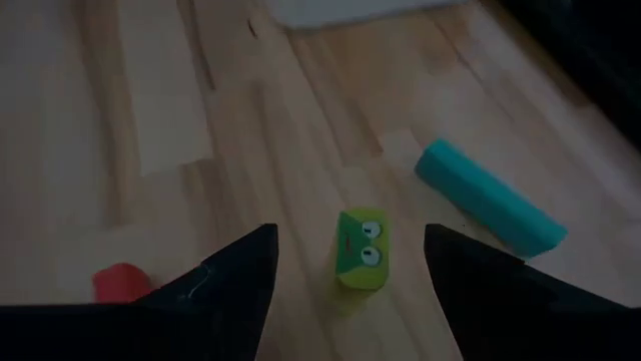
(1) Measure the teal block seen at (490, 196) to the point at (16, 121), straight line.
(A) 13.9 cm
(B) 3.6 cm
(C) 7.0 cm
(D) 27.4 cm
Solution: D
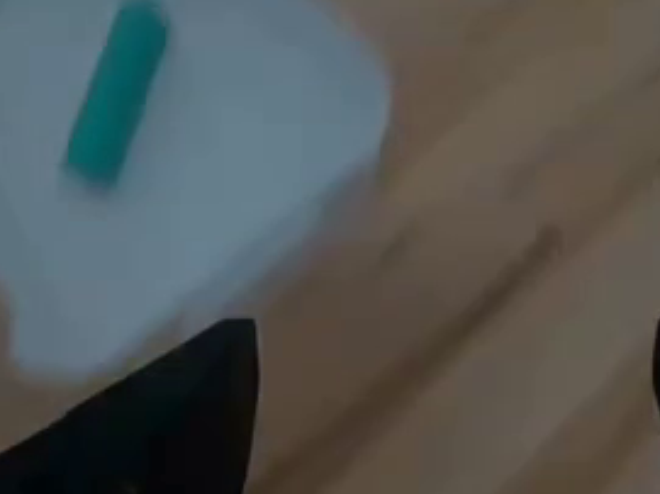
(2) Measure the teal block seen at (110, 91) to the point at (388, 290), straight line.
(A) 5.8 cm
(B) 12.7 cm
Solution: B
